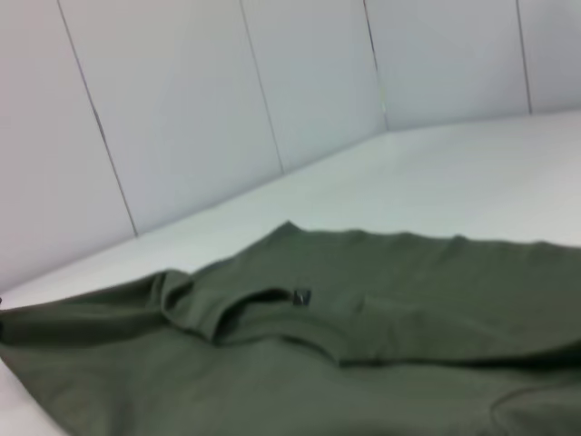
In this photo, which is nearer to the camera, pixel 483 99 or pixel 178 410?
pixel 178 410

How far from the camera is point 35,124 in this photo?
2.843 ft

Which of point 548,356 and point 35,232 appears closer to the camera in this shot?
point 548,356

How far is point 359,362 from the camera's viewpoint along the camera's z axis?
40.4cm

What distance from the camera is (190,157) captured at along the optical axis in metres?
1.06

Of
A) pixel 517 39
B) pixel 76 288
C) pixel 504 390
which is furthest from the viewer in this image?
pixel 517 39

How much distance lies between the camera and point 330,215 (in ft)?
2.61

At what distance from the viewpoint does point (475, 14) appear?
117.9 cm

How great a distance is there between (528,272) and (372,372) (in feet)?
0.58

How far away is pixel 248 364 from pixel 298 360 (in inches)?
1.59

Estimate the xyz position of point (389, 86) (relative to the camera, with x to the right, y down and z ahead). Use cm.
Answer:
(23.9, -33.7, 139.9)

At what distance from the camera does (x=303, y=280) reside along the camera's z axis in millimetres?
570

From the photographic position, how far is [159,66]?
1.01 m

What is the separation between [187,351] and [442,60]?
1.02 meters

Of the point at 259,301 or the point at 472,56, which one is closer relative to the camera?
the point at 259,301

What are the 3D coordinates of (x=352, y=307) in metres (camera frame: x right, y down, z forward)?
(0.051, 0.078, 0.490)

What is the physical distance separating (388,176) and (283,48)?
43.6 centimetres

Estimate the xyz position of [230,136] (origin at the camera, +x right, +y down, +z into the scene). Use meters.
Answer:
(-0.134, -0.170, 1.125)

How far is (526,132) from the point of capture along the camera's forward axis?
3.338 feet

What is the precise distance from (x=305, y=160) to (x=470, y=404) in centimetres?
98.7

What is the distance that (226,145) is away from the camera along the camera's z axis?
1.12 metres

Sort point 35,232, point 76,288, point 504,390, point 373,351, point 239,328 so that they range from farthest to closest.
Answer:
point 35,232, point 76,288, point 239,328, point 373,351, point 504,390

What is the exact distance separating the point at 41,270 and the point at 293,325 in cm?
56.6
